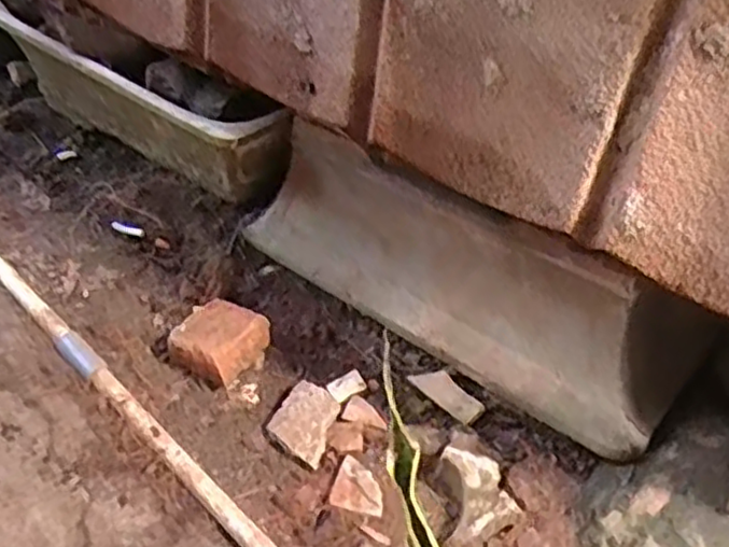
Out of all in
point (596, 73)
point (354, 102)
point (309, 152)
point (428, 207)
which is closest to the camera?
point (596, 73)

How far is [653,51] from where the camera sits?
1.498ft

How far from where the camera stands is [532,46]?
48.9cm

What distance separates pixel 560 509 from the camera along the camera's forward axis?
2.313ft

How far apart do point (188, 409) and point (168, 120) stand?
39.0 cm

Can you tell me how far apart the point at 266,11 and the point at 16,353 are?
521mm

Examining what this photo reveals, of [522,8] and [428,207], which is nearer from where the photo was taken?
[522,8]

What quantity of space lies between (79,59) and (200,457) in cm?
60.7

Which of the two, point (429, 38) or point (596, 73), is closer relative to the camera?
point (596, 73)

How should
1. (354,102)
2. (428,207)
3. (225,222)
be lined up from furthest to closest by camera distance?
(225,222) > (428,207) > (354,102)

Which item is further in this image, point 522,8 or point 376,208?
point 376,208

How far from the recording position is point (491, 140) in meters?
0.548

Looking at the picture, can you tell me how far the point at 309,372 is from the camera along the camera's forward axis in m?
0.873

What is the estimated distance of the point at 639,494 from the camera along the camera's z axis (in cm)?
67.9

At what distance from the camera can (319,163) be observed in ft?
2.906

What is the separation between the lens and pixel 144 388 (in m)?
0.827

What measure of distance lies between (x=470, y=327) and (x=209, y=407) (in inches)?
11.74

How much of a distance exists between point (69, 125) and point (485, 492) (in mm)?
947

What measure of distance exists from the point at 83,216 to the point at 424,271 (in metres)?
0.527

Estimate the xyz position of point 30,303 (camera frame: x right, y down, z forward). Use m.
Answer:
(-0.414, 0.037, 0.929)

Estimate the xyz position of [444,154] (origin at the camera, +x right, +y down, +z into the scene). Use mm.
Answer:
(62, -92, 580)

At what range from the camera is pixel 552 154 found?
20.51 inches

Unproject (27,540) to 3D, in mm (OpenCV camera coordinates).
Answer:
(-318, 252, 708)
